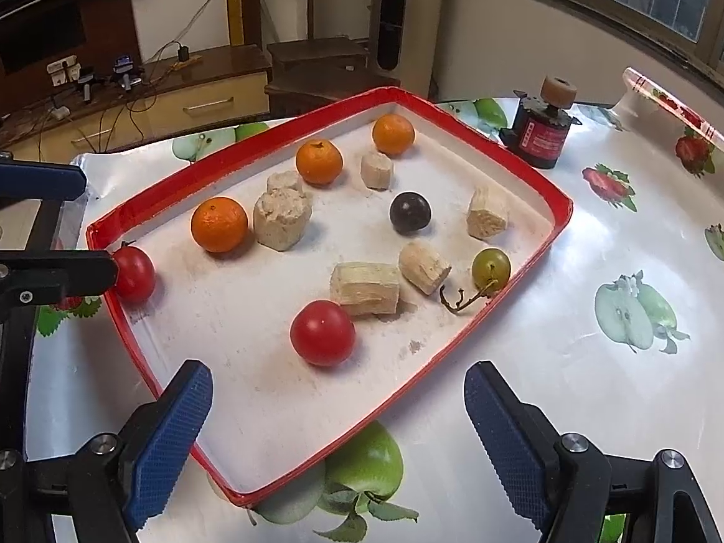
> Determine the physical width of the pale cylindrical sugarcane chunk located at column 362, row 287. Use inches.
About 1.4 inches, judging by the image.
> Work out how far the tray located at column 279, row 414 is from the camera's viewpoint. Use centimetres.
I'd say 17.7 centimetres.
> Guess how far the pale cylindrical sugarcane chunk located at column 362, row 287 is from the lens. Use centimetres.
20.1 centimetres.
